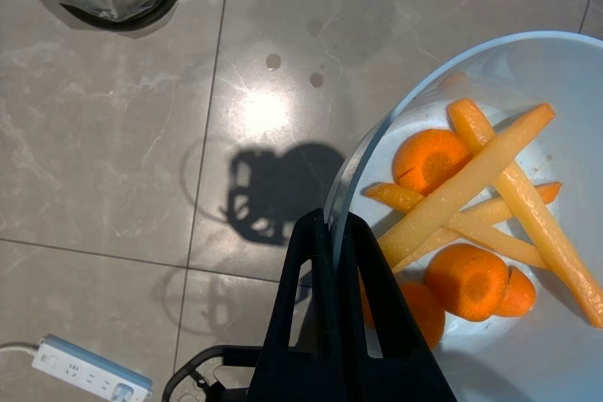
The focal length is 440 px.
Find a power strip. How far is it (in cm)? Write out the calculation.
Location: (65, 360)
Edges: (38, 349), (148, 398)
Apparent size = sqrt((148 - 38)^2 + (398 - 349)^2) = 120 px
Physical size: about 21.3 cm
Distance from the camera = focal length * physical size / apparent size = 440 * 21.3 / 120 = 78.1 cm
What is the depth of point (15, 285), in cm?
76.7
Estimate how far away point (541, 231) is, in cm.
15.2
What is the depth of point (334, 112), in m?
0.74
